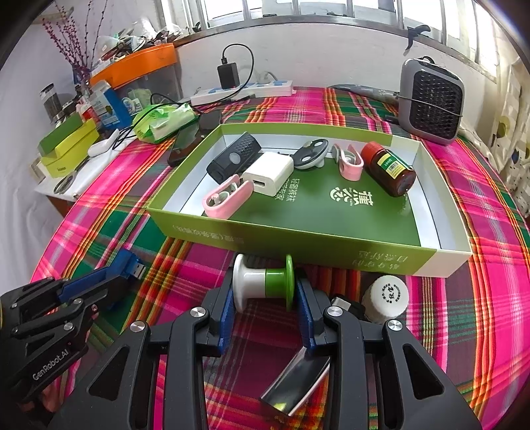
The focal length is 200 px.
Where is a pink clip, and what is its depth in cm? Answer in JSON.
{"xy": [219, 205], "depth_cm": 15.1}
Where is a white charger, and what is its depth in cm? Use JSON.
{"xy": [269, 172], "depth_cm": 16.5}
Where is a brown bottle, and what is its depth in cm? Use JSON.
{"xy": [391, 172], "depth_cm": 14.6}
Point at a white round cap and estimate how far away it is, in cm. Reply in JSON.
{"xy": [385, 300], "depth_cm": 9.2}
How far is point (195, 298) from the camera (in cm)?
12.5
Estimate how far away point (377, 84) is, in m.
0.380
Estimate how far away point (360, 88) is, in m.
0.365
